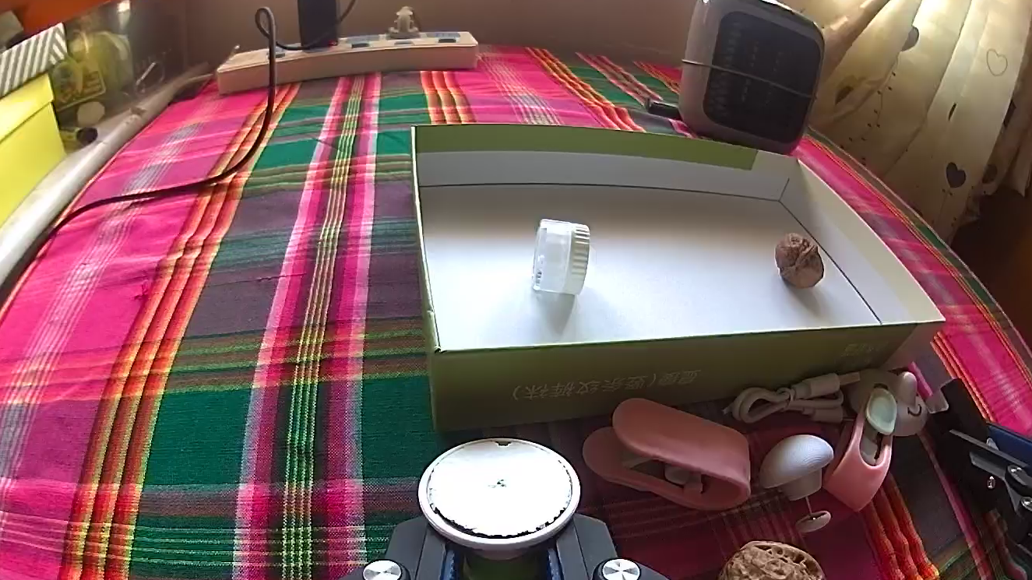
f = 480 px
Cropping slivers off the image's upper edge, which object is lost sooner, the white cap at x=559, y=265 or the walnut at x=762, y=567?
The white cap

If the image were rotated 90 degrees counterclockwise, would the walnut be above or below the power strip?
Above

To approach the walnut from the side facing the power strip, do I come in from the left or right, in the camera view?
Left

Pulled directly away from the camera, would the walnut lead the way ahead of the power strip?
No

With view-space z negative in front of the camera, would the walnut or the white cap at x=559, y=265 have a z of smaller magnitude? Answer the walnut or the white cap at x=559, y=265.
The walnut

Of the two upright gridlines in a rule-of-thirds overlay, which one, left or right, is closer to the green-and-white box at x=685, y=311?
Right

